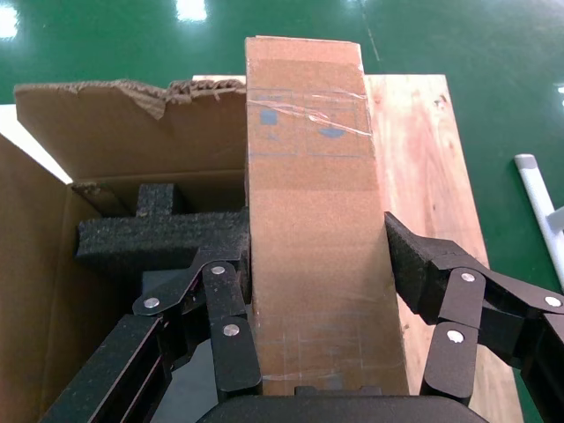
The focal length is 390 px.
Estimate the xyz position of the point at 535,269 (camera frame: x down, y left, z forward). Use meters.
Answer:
(0.192, -0.845, 1.245)

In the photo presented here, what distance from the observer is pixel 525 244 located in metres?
1.272

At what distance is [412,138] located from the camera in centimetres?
121.5

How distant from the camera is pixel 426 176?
1.179 m

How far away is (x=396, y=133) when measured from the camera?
1.214 m

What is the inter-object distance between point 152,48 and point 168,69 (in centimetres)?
10.6

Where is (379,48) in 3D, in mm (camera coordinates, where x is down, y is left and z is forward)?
(-629, -375, 1469)

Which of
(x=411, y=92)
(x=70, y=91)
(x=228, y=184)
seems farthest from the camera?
(x=411, y=92)

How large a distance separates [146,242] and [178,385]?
0.186m

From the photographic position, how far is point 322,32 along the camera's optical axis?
1.466 meters

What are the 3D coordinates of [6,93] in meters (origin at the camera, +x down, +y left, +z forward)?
(-0.386, 0.902, 1.279)

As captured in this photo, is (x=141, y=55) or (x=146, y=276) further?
(x=141, y=55)

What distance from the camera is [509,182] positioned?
1.345 m

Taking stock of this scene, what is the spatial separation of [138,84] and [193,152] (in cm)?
10.7

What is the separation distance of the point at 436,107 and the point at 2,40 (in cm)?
149.1

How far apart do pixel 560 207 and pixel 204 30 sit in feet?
4.693

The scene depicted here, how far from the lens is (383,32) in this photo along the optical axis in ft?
4.901

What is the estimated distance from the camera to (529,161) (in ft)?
4.419

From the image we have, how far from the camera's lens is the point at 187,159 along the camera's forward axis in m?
0.434

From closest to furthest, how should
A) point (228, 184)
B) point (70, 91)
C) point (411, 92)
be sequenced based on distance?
point (70, 91) < point (228, 184) < point (411, 92)

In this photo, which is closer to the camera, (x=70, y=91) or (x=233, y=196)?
(x=70, y=91)

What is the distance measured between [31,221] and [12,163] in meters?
0.056

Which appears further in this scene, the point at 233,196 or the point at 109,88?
the point at 233,196
